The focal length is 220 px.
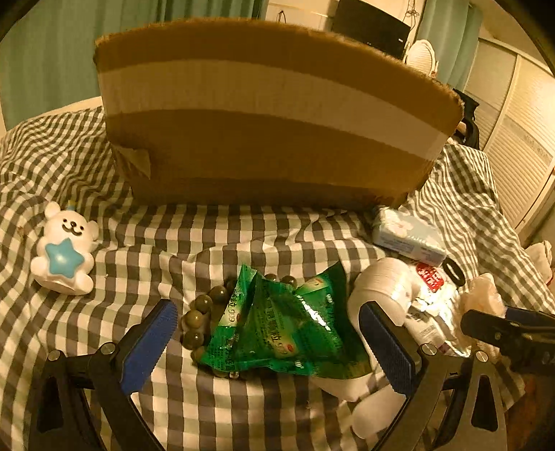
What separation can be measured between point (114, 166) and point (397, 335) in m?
0.29

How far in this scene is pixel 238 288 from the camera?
12.9cm

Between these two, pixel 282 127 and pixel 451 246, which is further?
pixel 451 246

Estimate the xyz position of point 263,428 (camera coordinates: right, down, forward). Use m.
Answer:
(-0.006, 0.115, 0.087)

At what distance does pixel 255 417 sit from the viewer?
90 millimetres

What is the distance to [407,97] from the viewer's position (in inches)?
4.48

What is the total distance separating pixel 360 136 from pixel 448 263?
17.1 centimetres

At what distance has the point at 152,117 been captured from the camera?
0.11m

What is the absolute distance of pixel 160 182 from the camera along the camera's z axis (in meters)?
0.15

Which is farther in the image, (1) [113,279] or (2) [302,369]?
(1) [113,279]

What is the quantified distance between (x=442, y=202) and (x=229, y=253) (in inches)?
13.14

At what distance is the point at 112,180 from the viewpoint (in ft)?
0.60

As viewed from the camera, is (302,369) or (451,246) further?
(451,246)

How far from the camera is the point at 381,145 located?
146 millimetres

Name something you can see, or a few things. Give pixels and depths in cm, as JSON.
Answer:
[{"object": "beads", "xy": [200, 316], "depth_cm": 11.9}]

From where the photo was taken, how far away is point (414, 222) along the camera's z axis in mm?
183

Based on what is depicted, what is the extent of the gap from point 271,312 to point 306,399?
0.06 meters

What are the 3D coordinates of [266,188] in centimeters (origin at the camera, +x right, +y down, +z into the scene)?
(-0.8, -2.9, 17.0)
